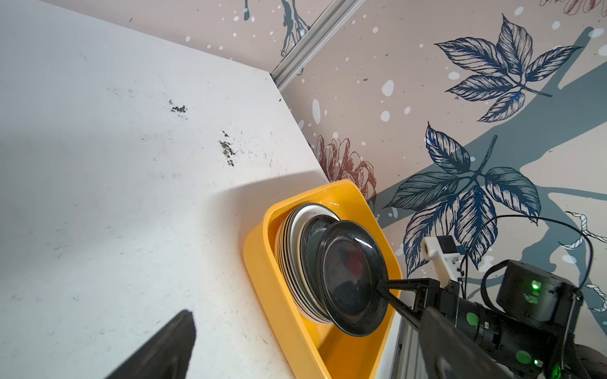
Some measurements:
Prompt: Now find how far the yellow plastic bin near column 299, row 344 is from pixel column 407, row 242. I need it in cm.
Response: 45 cm

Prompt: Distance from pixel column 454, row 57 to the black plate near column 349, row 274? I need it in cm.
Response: 47 cm

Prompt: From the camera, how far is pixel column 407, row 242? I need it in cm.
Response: 62 cm

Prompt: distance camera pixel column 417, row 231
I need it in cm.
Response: 60 cm

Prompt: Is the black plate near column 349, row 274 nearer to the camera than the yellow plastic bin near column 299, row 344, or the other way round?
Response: The yellow plastic bin

